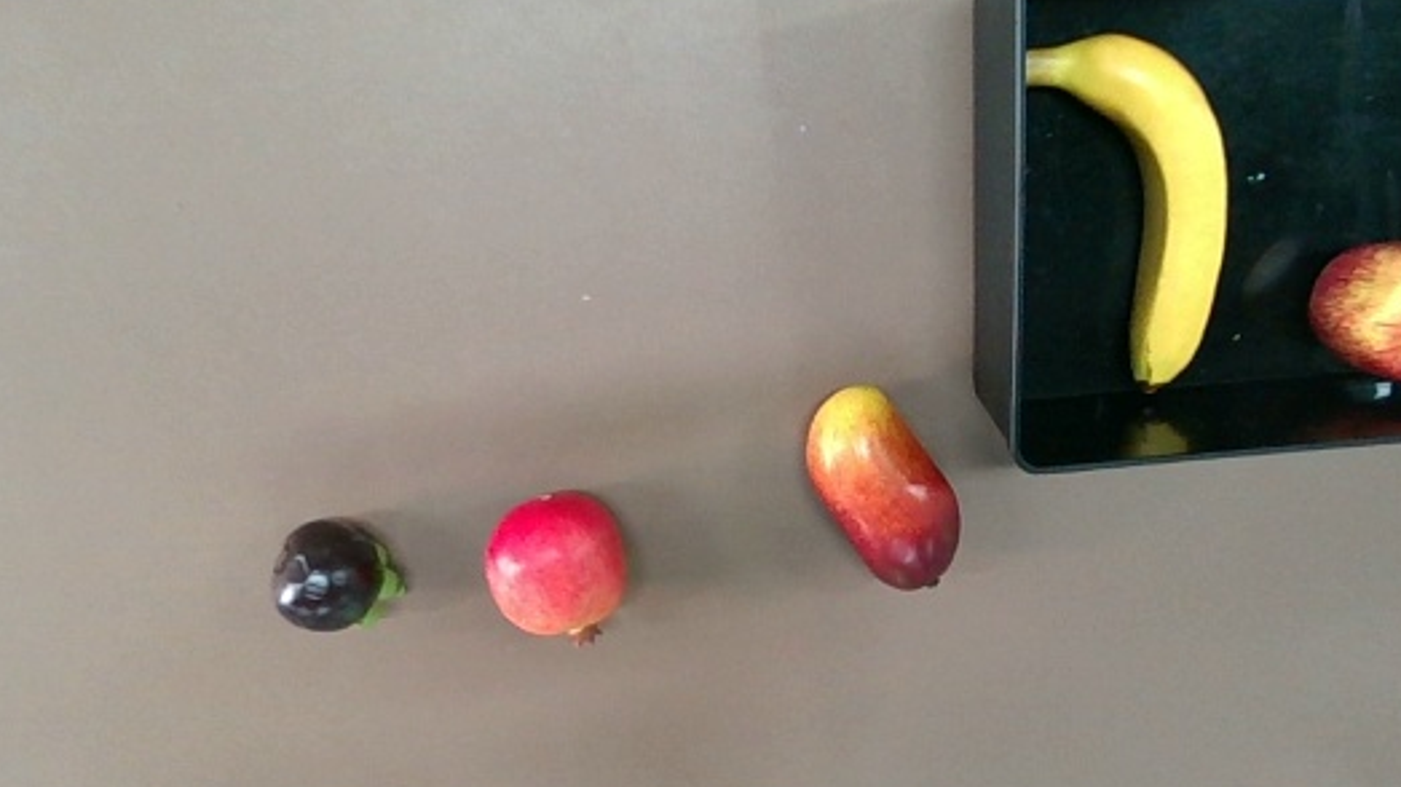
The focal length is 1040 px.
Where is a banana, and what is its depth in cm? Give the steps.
Location: (1121, 76)
Edge pixels: (1098, 35), (1205, 329)
Apparent span = sqrt((1205 - 1098)^2 + (329 - 35)^2) = 313 px
Real span: about 16.1 cm
Depth = focal length * real span / apparent span = 1040 * 16.1 / 313 = 53.5 cm
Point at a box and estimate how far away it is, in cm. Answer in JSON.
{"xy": [1346, 25], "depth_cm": 52.9}
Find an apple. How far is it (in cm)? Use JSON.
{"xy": [1399, 311], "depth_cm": 51.5}
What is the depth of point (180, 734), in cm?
66.2
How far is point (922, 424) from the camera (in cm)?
59.8
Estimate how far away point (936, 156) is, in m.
0.55
